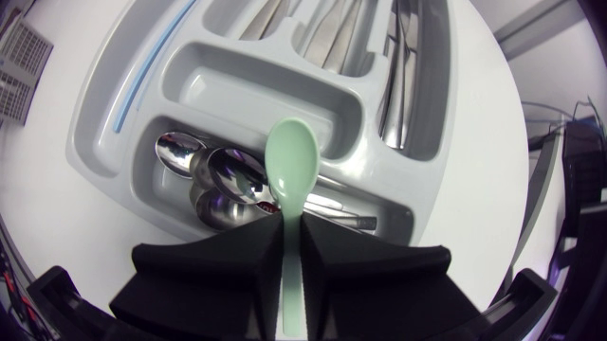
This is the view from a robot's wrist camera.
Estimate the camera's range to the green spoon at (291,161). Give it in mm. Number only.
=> 98
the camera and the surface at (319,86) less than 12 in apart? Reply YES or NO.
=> YES
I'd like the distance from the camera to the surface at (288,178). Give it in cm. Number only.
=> 9.7
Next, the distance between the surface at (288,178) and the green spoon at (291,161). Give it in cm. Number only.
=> 0.8
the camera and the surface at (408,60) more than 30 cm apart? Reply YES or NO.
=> NO
